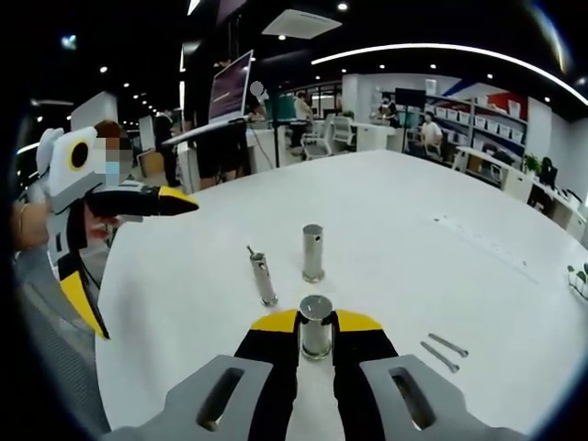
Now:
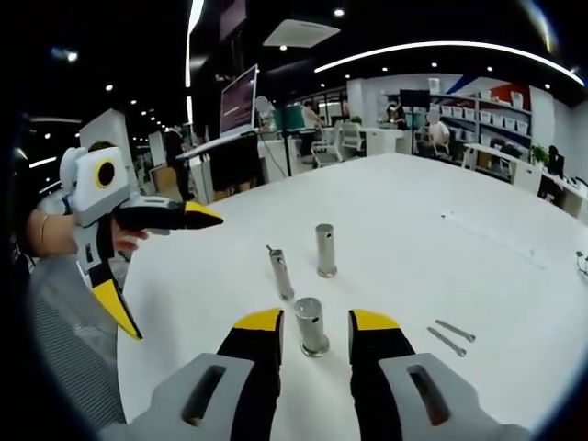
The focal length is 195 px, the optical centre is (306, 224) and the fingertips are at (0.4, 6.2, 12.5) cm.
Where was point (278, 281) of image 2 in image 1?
[260, 287]
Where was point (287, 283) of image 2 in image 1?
[269, 290]
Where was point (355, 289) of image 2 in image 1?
[342, 296]
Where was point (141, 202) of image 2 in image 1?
[115, 186]
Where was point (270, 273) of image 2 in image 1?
[252, 277]
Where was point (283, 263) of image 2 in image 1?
[265, 268]
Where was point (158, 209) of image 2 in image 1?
[131, 194]
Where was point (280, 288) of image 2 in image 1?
[262, 295]
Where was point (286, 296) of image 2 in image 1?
[268, 302]
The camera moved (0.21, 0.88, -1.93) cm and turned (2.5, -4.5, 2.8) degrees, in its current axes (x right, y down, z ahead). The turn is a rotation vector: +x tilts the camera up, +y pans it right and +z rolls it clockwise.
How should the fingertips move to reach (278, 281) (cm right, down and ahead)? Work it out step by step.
Match in image 1: (260, 287)
Lens distortion: small
Corrected for the turn = (260, 287) rotated by (-2.5, 4.5, -2.8) degrees = (279, 297)
Shift in y = 297 - 281 = 16 px
Pixels from centre = 297 - 224 = 73 px
Depth = (focal length × move down - pixels from centre × move ahead) / shift = (195 × 0.88 - 73 × (-1.93)) / 16 = (171.6 - (-140.89)) / 16 = 312.49 / 16 = 19.5 cm
Right of the camera ≈ -2.9 cm
Down from the camera ≈ 6.0 cm
Offset = (right, down, depth) - fingertips = (-2.9, 6.0, 19.5) - (0.4, 6.2, 12.5) = (-3.3, -0.2, 7.0) cm
Is that point where the fingertips would close? no
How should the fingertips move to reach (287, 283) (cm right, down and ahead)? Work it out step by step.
Match in image 1: (269, 290)
Lens distortion: small
Corrected for the turn = (269, 290) rotated by (-2.5, 4.5, -2.8) degrees = (288, 300)
Shift in y = 300 - 283 = 17 px
Pixels from centre = 300 - 224 = 76 px
Depth = (focal length × move down - pixels from centre × move ahead) / shift = (195 × 0.88 - 76 × (-1.93)) / 17 = (171.6 - (-146.68)) / 17 = 318.28 / 17 = 18.7 cm
Right of the camera ≈ -1.9 cm
Down from the camera ≈ 5.9 cm
Offset = (right, down, depth) - fingertips = (-1.9, 5.9, 18.7) - (0.4, 6.2, 12.5) = (-2.3, -0.3, 6.2) cm
Is that point where the fingertips would close? no
